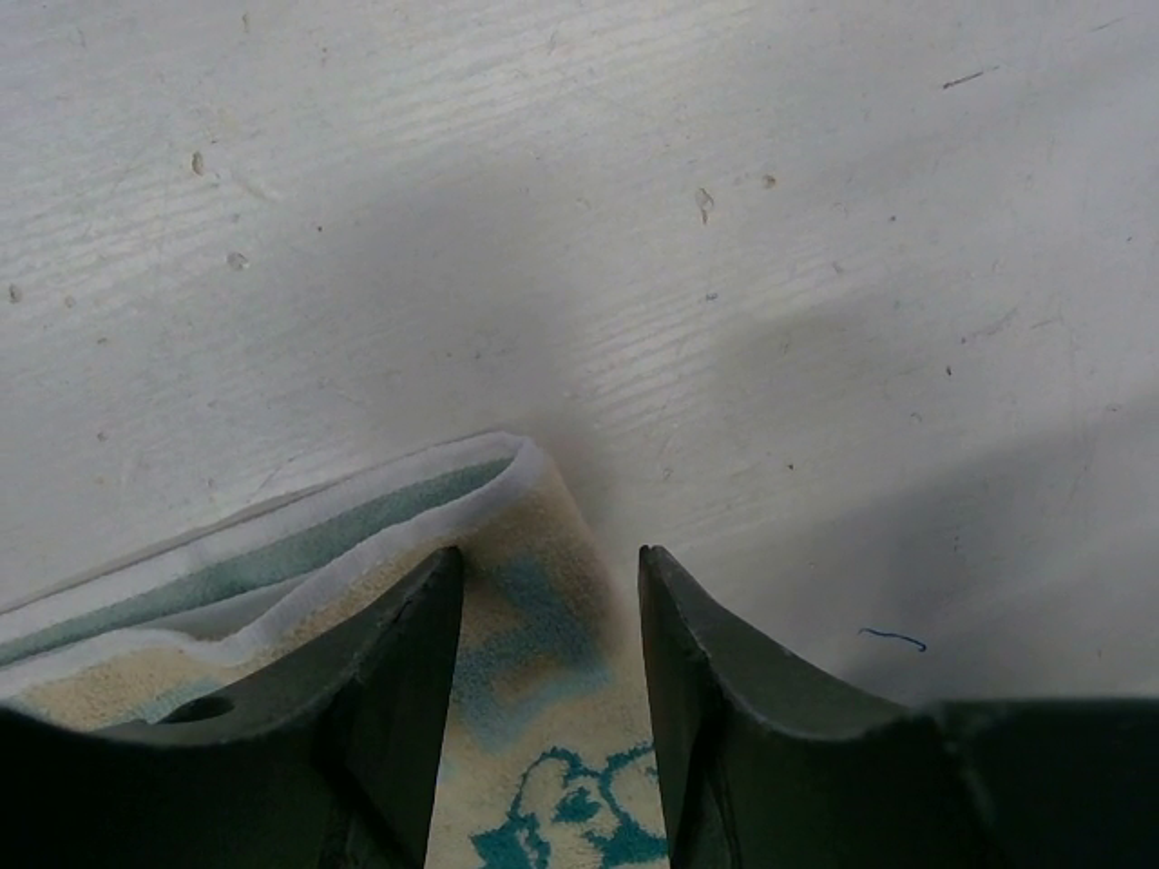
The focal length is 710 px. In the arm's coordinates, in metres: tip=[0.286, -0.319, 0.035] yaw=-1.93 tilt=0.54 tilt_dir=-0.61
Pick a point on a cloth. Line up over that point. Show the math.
Cloth: at (549, 768)
Spot straight below the gripper: (548, 540)
Error right in the image ≈ 0.000 m
Error up in the image ≈ -0.063 m
Image right, in the arm's axes = (cos(yaw), sin(yaw)) = (cos(-1.93), sin(-1.93)) = (-0.352, -0.936)
Image up, in the arm's axes = (-sin(yaw), cos(yaw)) = (0.936, -0.352)
Move = error right × image right + error up × image up = 0.000 × (-0.352, -0.936) + (-0.063) × (0.936, -0.352) = (-0.059, 0.022) m
New position = tip + move = (0.286, -0.319) + (-0.059, 0.022) = (0.227, -0.297) m
Distance to move = √((-0.059)² + 0.022²) = 0.063 m
Lined up before the move (within 0.02 m)? 0.063 ≥ 0.02, so no
